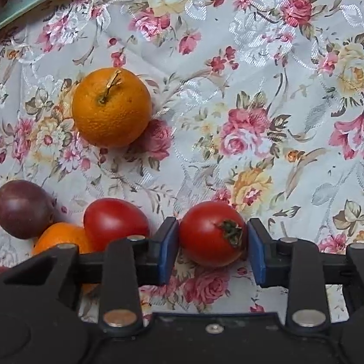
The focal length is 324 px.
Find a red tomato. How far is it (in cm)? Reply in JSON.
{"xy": [212, 233], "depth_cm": 12.7}
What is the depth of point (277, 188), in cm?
17.2
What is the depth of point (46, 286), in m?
0.063
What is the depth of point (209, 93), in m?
0.176
